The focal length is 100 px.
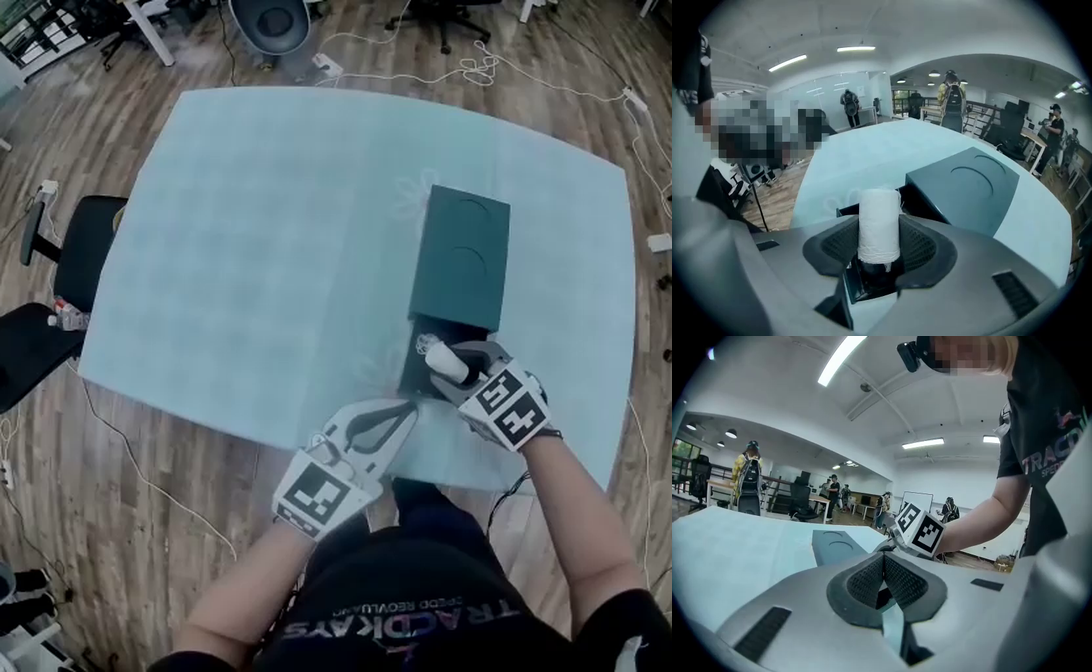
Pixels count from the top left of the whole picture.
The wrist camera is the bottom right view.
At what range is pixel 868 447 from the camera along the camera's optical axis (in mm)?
3275

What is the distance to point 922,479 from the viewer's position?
3.689 metres

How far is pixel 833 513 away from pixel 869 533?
3.979m

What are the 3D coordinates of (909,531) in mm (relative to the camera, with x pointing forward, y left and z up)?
(159, -45, -46)

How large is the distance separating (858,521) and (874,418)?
3844mm

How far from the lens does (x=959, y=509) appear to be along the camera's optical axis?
279.8cm

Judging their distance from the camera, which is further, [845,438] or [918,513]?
[845,438]

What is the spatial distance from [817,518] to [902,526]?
3.498 meters

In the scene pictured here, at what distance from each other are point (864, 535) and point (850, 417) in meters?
3.661

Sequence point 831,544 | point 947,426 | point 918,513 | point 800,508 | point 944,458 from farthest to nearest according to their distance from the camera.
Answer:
point 944,458 → point 947,426 → point 800,508 → point 831,544 → point 918,513

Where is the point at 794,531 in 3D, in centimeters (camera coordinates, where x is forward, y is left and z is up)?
(40.3, 44.8, -14.1)

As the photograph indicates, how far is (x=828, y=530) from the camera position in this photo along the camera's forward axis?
58.3 centimetres

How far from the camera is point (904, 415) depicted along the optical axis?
2.178 metres

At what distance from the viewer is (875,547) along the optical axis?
0.538 m

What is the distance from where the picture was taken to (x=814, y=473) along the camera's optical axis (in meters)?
4.870

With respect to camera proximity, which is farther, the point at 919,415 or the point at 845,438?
the point at 845,438

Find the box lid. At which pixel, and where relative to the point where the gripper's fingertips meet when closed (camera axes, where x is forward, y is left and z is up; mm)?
(837,548), offset (189, 160, -95)

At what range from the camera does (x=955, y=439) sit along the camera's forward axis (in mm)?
2268
